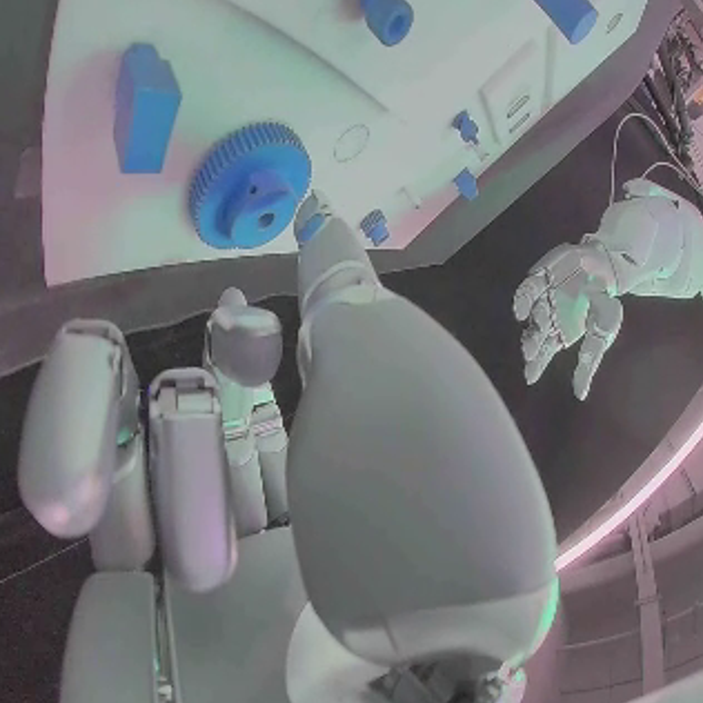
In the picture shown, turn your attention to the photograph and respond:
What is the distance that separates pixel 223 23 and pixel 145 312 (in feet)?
0.499

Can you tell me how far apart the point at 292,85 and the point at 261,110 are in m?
0.015

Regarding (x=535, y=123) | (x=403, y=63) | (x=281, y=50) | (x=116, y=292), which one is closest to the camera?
(x=281, y=50)

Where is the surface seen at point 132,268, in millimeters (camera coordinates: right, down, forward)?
(-108, -34, 121)

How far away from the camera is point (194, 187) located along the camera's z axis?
107 millimetres

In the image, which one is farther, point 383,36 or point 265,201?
point 265,201

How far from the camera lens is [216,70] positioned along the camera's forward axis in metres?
0.074

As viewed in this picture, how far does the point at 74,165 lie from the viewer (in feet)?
0.207

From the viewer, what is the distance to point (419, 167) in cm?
22.6

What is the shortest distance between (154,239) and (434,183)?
0.253m

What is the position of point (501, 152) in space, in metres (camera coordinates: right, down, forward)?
(0.181, -0.186, 0.303)

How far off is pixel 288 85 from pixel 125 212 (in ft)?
0.255

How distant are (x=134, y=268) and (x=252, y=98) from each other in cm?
8.9

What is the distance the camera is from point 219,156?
0.329ft

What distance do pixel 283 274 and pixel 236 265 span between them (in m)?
0.065

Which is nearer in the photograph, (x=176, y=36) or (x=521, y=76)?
(x=176, y=36)

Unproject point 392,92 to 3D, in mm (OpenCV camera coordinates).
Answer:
(21, -94, 117)

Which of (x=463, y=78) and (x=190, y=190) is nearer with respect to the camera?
(x=190, y=190)

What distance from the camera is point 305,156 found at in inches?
4.87

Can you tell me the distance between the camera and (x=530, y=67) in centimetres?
16.0

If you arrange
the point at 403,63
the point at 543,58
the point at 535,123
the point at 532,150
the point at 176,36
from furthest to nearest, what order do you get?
the point at 532,150, the point at 535,123, the point at 543,58, the point at 403,63, the point at 176,36

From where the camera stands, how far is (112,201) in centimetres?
8.6

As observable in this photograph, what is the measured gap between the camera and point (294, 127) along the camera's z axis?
119mm
